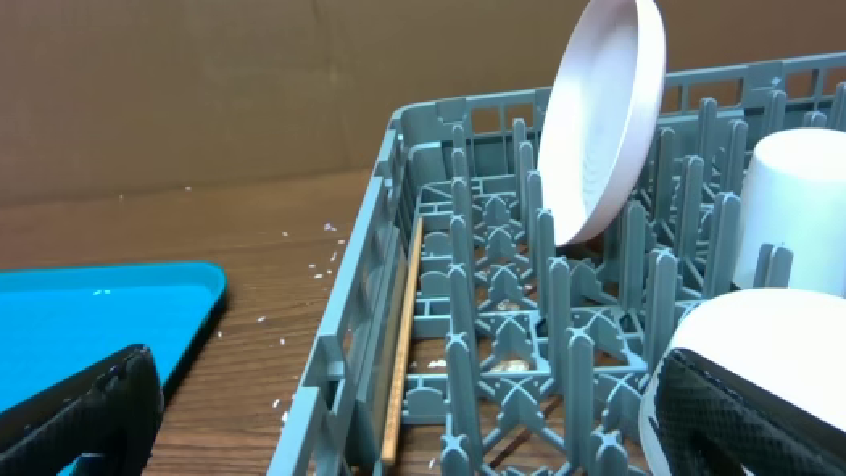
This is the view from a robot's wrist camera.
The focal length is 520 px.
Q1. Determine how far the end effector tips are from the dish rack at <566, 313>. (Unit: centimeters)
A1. 20.3

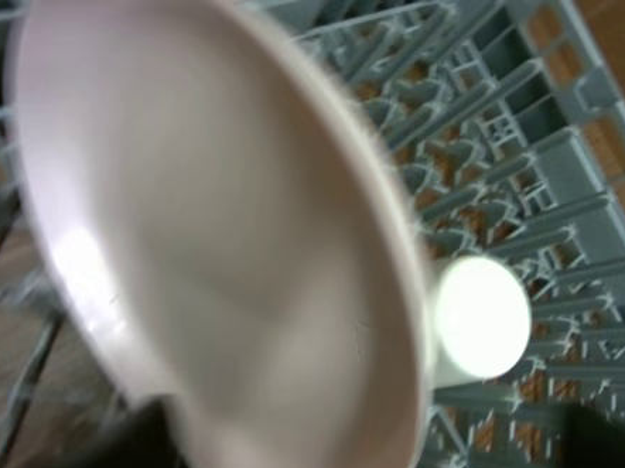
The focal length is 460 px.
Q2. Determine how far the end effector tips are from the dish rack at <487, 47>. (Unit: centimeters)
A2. 37.4

